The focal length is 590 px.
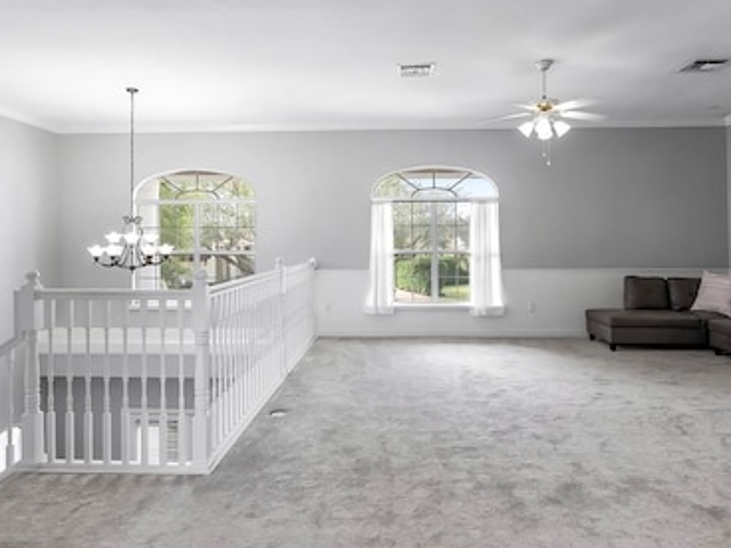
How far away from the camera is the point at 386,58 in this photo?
4890mm

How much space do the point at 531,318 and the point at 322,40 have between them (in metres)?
4.84

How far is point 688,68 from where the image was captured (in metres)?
5.24

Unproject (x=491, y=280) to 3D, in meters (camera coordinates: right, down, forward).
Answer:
(1.67, 0.09, 7.75)

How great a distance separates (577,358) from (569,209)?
228 cm

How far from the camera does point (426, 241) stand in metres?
7.96

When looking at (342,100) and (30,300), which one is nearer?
(30,300)

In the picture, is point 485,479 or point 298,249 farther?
point 298,249

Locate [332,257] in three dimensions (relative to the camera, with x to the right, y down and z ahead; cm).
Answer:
(-44, -23, 783)

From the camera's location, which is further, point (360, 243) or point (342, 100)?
point (360, 243)

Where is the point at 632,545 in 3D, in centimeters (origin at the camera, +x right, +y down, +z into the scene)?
(111, 113, 246)

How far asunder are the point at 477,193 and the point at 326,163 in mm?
2059

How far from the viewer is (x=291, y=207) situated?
7.79 meters

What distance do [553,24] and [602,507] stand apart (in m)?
3.22

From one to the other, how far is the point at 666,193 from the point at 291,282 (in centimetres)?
510

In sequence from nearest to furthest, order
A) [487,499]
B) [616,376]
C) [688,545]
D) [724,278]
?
1. [688,545]
2. [487,499]
3. [616,376]
4. [724,278]

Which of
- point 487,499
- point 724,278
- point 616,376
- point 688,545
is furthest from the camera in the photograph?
point 724,278

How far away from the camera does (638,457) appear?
3451 millimetres

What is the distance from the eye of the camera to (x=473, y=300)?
784 cm

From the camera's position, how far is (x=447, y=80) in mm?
5545

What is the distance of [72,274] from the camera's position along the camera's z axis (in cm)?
791

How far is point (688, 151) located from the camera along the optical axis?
7.62m

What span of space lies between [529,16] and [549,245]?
4.21 m
